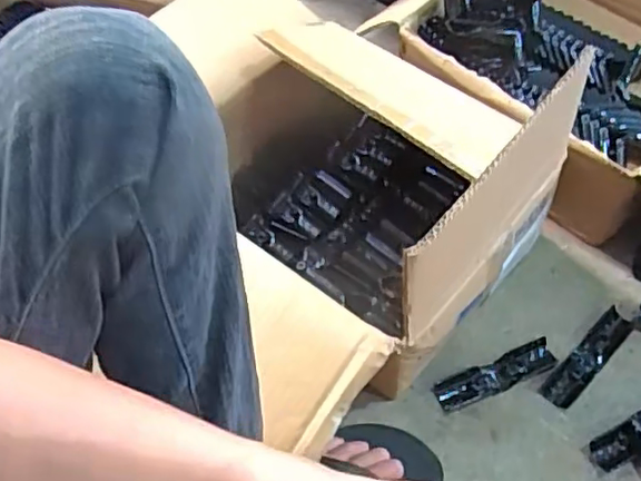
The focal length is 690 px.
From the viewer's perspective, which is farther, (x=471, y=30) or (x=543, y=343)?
(x=471, y=30)

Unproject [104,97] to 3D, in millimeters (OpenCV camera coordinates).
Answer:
(-105, -70, 344)

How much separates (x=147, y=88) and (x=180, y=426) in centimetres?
17.2

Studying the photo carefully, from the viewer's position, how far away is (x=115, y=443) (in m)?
0.335

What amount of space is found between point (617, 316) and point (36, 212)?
1.940ft

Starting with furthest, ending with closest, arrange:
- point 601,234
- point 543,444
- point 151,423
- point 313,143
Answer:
point 313,143 → point 601,234 → point 543,444 → point 151,423

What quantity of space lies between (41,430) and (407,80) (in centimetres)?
56.7

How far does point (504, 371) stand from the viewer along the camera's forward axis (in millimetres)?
695

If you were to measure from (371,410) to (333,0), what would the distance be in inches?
26.10

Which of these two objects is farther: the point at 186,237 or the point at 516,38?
the point at 516,38

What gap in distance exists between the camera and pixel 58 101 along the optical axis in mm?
340

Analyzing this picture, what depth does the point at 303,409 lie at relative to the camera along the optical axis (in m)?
0.598

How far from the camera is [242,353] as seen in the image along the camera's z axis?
0.487 m

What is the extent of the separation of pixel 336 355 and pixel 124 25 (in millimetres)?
330

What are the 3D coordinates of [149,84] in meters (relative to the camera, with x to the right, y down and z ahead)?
(-0.087, -0.080, 0.358)

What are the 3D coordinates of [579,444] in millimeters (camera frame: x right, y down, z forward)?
(246, 195, 648)

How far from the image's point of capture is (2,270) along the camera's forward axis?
36.3 cm

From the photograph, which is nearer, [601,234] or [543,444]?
[543,444]

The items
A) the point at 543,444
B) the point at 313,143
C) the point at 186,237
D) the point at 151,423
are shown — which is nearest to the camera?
the point at 151,423

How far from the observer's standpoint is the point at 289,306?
1.937ft

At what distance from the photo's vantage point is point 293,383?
0.598 meters

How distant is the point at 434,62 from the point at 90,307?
51.0cm

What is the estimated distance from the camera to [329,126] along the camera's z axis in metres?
0.841
